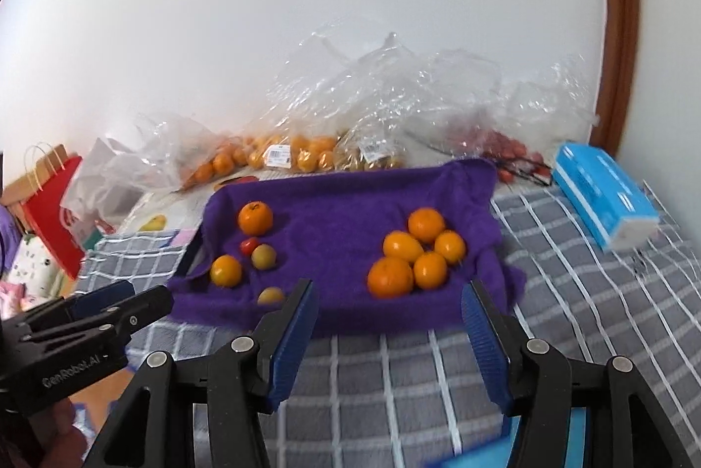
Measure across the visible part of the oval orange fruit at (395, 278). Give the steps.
Real size ~ 4.1 cm
Endpoints: (367, 278), (413, 278)
Size in pixels = 413 - 367 = 46 px
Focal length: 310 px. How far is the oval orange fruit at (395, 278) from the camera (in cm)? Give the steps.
Distance = focal length * real size / size in pixels = 310 * 4.1 / 46 = 27.6 cm
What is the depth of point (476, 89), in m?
0.343
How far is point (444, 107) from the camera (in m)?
0.385
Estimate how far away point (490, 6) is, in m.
0.423
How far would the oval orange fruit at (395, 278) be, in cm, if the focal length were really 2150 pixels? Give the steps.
Distance = focal length * real size / size in pixels = 2150 * 4.1 / 46 = 191.6 cm
